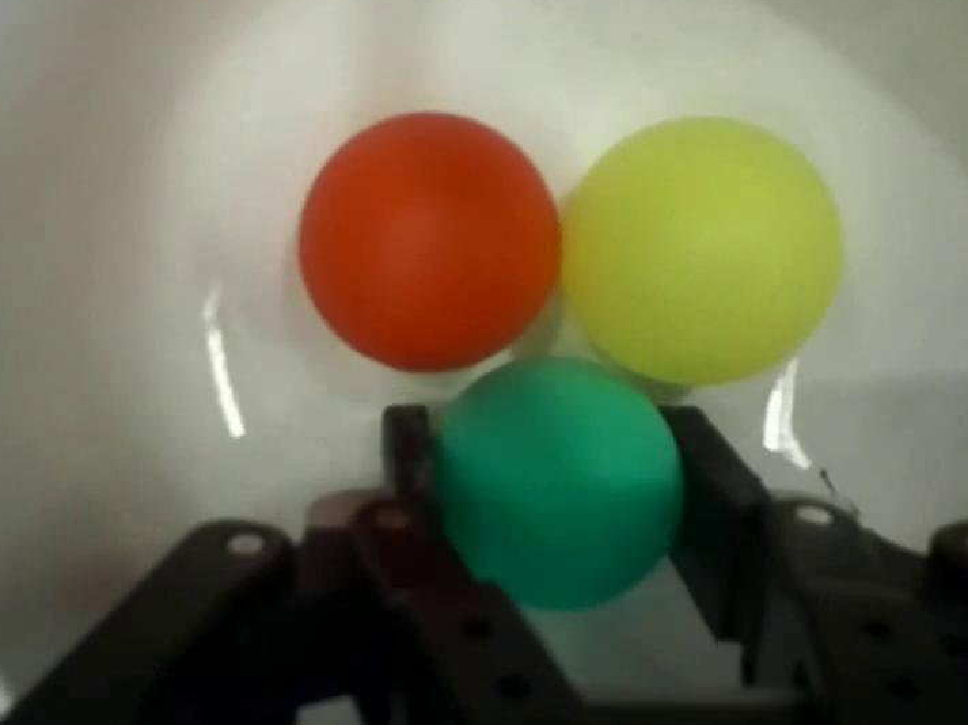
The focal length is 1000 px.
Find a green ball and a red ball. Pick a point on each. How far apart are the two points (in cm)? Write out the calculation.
Green ball: at (560, 488), depth: about 14.1 cm
Red ball: at (431, 243), depth: about 14.4 cm
Gap across the image: about 3.9 cm
Depth gap = 14.4 - 14.1 = 0.3 cm
Total distance = sqrt(gap across the image^2 + depth gap^2) = sqrt(3.9^2 + 0.3^2) = 3.9 cm
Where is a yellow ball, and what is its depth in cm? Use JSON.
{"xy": [703, 251], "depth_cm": 13.8}
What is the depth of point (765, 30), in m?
0.15
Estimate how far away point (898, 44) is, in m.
0.15
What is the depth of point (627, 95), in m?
0.16
